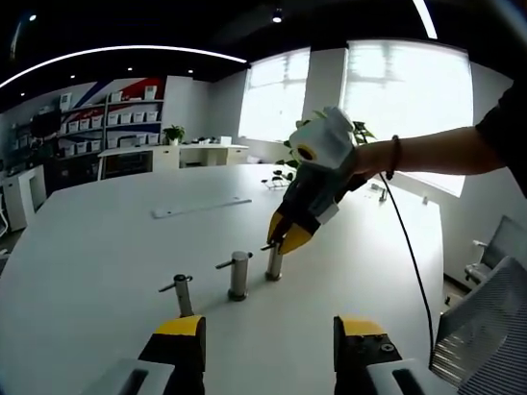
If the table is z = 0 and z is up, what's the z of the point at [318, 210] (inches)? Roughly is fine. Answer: 5 inches.
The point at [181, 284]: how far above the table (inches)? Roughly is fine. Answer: 2 inches.
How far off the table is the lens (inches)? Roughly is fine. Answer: 8 inches.
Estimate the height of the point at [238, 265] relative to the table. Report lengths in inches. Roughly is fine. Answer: 2 inches.
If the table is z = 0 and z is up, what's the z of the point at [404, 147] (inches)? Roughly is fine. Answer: 9 inches.
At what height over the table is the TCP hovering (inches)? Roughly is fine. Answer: 4 inches.
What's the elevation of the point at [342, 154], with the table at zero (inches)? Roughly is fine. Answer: 8 inches.
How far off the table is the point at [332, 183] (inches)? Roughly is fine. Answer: 6 inches.
